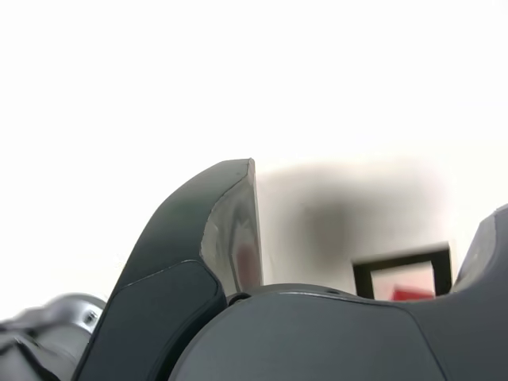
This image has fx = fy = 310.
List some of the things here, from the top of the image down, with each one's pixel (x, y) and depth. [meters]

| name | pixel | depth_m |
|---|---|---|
| black square frame | [439, 259] | 0.311 |
| red object | [399, 294] | 0.321 |

